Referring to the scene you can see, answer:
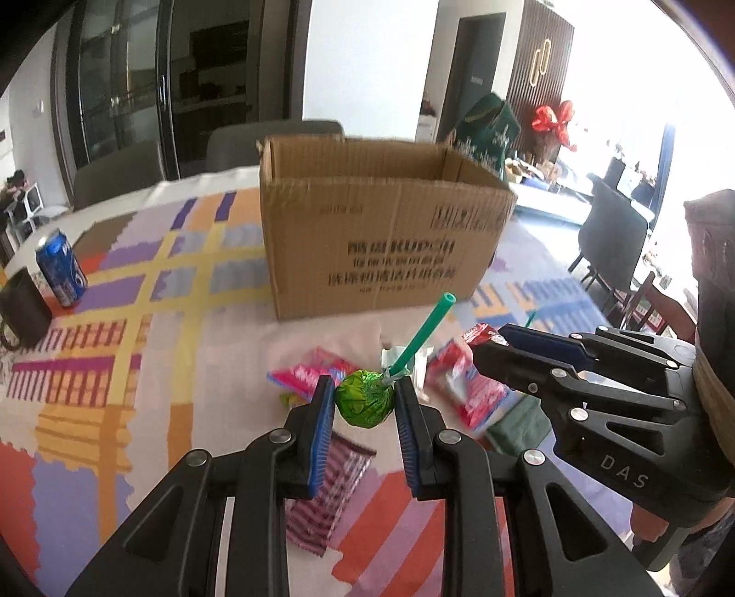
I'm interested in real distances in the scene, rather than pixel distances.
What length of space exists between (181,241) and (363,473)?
0.402 metres

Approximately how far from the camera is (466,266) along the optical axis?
10.91 inches

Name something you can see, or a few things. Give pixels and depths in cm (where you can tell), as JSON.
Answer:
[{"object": "green lollipop", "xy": [364, 405], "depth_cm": 11.1}, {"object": "striped dark-red wrapper", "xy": [329, 487]}, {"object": "patterned tablecloth", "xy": [138, 368], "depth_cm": 21.5}]

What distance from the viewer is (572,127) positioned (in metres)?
1.730

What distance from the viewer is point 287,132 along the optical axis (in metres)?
0.593

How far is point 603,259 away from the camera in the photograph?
3.330 feet

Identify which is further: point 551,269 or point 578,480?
point 551,269

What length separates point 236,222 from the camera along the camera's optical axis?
405 mm

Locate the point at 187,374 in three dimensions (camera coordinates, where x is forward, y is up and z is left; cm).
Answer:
(22.3, -5.9, 16.5)

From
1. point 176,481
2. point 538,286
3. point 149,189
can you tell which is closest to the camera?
point 176,481

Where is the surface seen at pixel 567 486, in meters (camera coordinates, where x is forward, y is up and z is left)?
(0.051, -0.048, -0.056)

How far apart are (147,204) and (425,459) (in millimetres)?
688

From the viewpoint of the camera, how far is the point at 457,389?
22.8 cm

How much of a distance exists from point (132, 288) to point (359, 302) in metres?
0.308

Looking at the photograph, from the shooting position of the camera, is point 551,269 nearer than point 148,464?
No

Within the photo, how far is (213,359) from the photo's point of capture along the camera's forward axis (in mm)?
239

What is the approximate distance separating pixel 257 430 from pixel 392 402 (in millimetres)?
141

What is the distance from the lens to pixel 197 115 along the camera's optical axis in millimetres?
2145
